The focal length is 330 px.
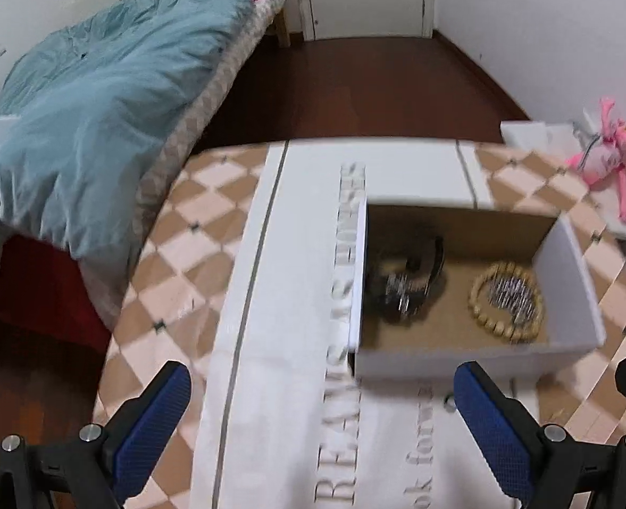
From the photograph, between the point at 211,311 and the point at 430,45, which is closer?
the point at 211,311

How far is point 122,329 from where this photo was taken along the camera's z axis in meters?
0.281

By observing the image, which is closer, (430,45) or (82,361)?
(82,361)

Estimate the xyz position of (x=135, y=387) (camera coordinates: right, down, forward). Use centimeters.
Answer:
(-16.0, 11.7, 24.4)

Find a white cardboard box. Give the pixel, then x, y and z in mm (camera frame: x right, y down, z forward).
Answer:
(570, 253), at (205, -4, 201)

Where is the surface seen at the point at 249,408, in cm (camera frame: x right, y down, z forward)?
(-4.9, 11.8, 22.9)

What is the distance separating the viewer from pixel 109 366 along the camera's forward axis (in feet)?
0.848

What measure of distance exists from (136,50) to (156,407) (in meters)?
0.750

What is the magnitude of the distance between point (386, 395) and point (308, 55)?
210.3cm

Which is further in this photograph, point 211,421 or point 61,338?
point 61,338

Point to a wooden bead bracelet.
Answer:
(506, 304)

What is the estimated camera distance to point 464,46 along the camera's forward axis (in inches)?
59.92

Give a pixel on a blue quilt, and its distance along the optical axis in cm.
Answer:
[78,120], 30.9 cm

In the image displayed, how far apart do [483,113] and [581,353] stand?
4.731 feet

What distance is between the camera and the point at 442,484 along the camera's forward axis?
0.177 meters

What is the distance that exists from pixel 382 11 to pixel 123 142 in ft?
7.370

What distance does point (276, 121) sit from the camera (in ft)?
4.351

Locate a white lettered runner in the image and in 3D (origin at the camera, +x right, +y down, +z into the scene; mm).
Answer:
[295, 280], at (-15, 23, 295)

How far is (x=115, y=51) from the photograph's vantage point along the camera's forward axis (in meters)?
0.618

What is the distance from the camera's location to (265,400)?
0.761ft

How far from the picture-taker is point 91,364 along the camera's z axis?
732 millimetres
